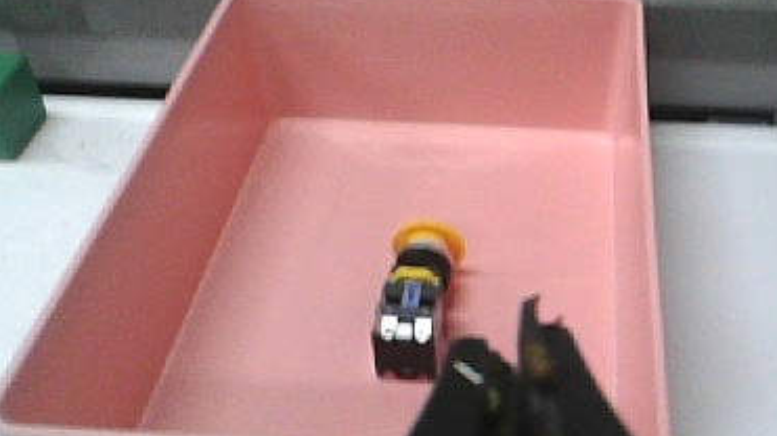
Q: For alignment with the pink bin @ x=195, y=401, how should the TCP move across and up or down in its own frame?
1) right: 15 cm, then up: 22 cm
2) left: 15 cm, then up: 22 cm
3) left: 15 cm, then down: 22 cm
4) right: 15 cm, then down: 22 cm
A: 3) left: 15 cm, then down: 22 cm
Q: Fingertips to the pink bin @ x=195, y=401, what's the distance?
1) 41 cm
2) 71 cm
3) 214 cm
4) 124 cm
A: 1) 41 cm
